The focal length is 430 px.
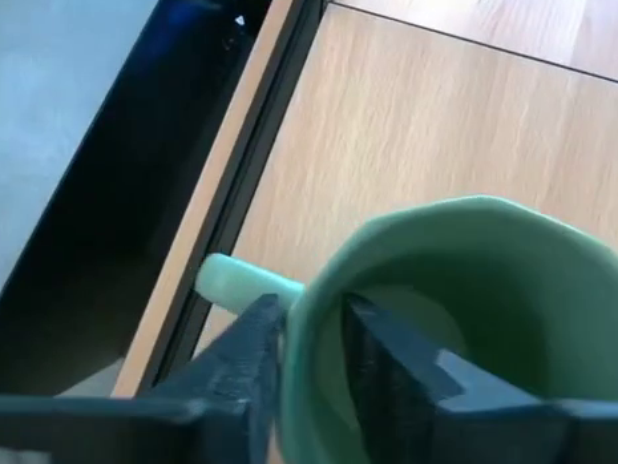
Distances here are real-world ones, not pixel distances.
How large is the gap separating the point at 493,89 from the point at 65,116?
3.674 ft

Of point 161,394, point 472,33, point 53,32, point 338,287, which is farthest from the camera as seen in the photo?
point 53,32

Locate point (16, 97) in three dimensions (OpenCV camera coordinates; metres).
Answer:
(-0.765, -0.352, 1.051)

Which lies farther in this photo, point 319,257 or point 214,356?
point 319,257

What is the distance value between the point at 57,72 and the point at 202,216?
1.14 m

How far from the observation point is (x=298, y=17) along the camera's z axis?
0.23 metres

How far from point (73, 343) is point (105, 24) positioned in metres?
0.95

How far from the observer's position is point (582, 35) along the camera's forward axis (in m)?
0.27

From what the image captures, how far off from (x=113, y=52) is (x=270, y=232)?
1128 mm

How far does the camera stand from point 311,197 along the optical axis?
195mm

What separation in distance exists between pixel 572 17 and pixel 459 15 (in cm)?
6.6

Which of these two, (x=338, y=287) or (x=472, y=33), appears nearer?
(x=338, y=287)

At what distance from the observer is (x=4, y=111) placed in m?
1.04

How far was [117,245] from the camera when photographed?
477 mm

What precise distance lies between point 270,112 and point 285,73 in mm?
21

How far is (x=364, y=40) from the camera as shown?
21.2cm

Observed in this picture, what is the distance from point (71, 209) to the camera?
0.39 metres

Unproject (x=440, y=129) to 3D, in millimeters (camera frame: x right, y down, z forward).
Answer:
(60, -47, 205)

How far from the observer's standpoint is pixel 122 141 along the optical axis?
40.6 centimetres

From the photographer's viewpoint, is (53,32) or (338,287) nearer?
(338,287)

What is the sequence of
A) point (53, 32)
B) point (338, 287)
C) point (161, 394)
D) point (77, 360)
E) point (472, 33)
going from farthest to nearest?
point (53, 32)
point (77, 360)
point (472, 33)
point (338, 287)
point (161, 394)

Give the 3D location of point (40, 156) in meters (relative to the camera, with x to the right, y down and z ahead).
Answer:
(-0.678, -0.192, 1.021)

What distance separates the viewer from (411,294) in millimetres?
128
